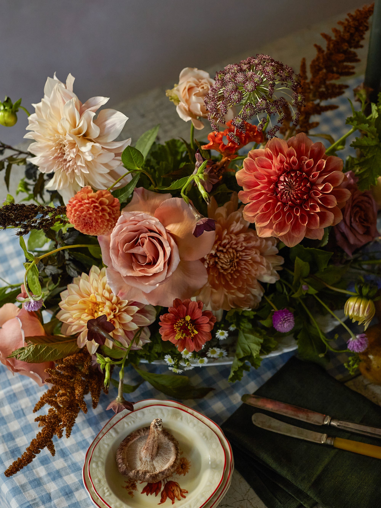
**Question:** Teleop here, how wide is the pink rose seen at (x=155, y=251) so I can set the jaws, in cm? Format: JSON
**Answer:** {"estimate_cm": 9.7}

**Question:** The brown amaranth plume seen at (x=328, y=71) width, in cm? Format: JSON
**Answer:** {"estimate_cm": 6.1}

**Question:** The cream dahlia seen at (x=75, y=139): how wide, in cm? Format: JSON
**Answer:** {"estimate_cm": 11.3}

